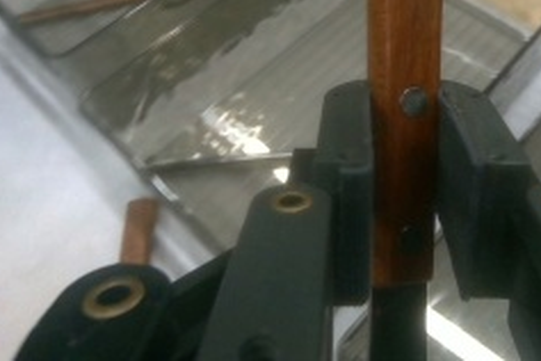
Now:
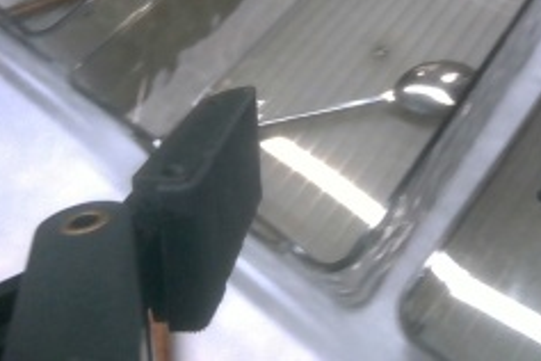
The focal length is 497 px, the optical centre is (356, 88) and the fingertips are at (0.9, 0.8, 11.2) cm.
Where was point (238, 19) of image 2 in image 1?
[236, 56]
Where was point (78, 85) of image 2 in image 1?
[85, 111]
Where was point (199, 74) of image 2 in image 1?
[194, 103]
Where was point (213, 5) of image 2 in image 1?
[215, 43]
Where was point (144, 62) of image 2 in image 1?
[145, 89]
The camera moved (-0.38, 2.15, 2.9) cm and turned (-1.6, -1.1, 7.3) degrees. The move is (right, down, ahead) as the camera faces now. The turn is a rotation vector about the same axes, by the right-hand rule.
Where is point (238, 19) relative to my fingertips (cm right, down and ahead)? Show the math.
In image 1: (236, 56)
Lens distortion: small
With the camera's turn undone = (236, 56) rotated by (1.6, 1.1, -7.3) degrees = (242, 57)
Disparity in y = 57 - 19 = 38 px
Pixels from centre = 57 - 88 = -31 px
Depth = (focal length × move down - pixels from centre × move ahead) / disparity = (497 × 2.15 - (-31) × 2.9) / 38 = (1068.55 - (-89.9)) / 38 = 1158.45 / 38 = 30.5 cm
Right of the camera = (x - centre x) × depth / focal length = (238 - 356) × 30.5 / 497 = -7.2 cm
Down from the camera = (y - centre y) × depth / focal length = (19 - 88) × 30.5 / 497 = -4.2 cm
From the fingertips = (right, down, depth) - fingertips = (-7.2, -4.2, 30.5) - (0.9, 0.8, 11.2) = (-8.1, -5.0, 19.3) cm
Is that point where the fingertips would close? no
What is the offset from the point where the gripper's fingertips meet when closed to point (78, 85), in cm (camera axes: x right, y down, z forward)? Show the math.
In image 1: (85, 111)
Lens distortion: small
With the camera's turn undone = (85, 111) rotated by (1.6, 1.1, -7.3) degrees = (102, 130)
Disparity in y = 130 - 85 = 45 px
Pixels from centre = 130 - 88 = 42 px
Depth = (focal length × move down - pixels from centre × move ahead) / disparity = (497 × 2.15 - 42 × 2.9) / 45 = (1068.55 - 121.8) / 45 = 946.75 / 45 = 21.0 cm
Right of the camera = (x - centre x) × depth / focal length = (78 - 356) × 21.0 / 497 = -11.7 cm
Down from the camera = (y - centre y) × depth / focal length = (85 - 88) × 21.0 / 497 = -0.1 cm
From the fingertips = (right, down, depth) - fingertips = (-11.7, -0.1, 21.0) - (0.9, 0.8, 11.2) = (-12.6, -0.9, 9.8) cm
Is that point where the fingertips would close? no
